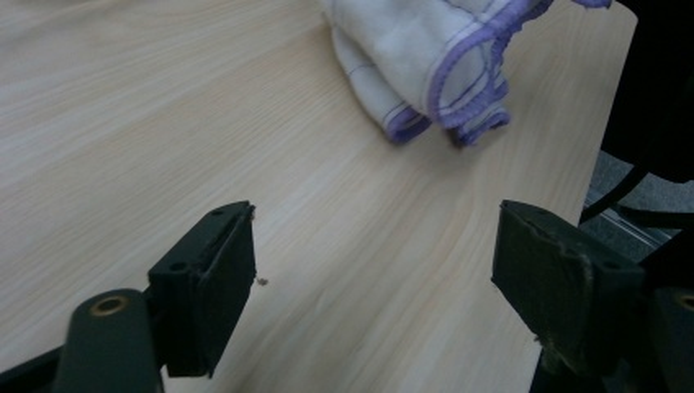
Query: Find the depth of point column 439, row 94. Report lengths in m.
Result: ~0.147 meters
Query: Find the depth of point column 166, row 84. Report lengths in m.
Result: ~0.168 meters
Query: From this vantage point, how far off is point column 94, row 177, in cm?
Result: ~13.3 centimeters
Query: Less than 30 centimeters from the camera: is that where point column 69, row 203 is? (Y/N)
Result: Y
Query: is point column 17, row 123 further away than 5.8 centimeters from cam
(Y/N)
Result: Y
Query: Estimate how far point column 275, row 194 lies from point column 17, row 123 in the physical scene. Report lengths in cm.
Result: ~10.3 centimeters
